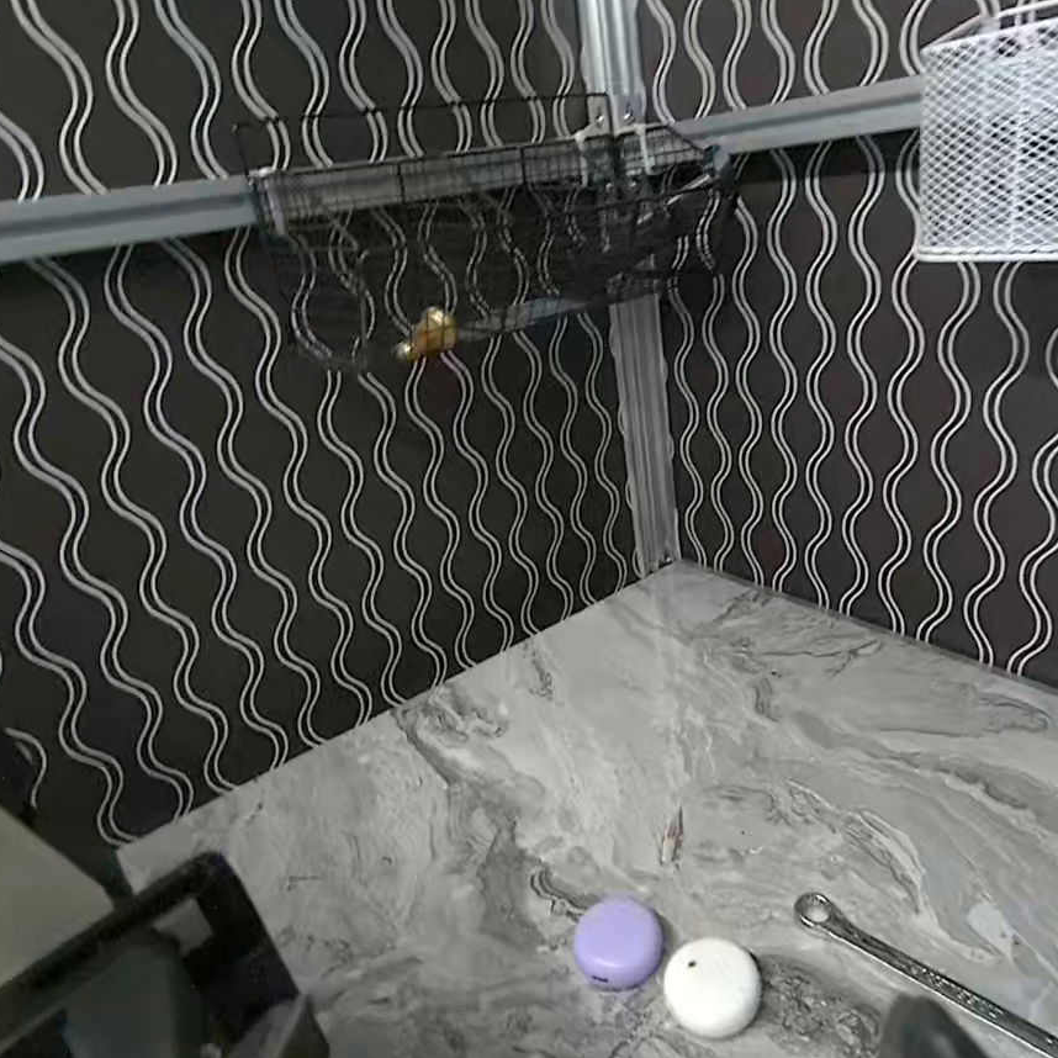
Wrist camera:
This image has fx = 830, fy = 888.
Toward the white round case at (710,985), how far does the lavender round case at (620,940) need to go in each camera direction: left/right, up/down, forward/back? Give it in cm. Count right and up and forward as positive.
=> [4.4, -0.8, -3.3]
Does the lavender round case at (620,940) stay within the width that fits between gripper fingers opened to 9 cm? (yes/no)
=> yes
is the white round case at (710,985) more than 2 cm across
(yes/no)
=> yes
